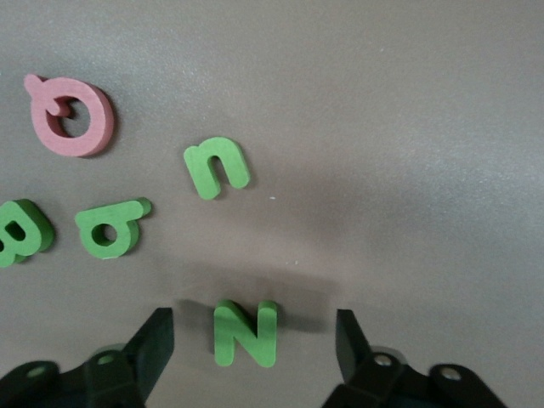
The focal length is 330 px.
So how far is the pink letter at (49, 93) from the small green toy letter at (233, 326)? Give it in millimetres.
130
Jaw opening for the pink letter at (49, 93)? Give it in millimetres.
34
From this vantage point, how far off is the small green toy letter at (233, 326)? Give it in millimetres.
156
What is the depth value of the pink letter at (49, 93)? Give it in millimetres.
137
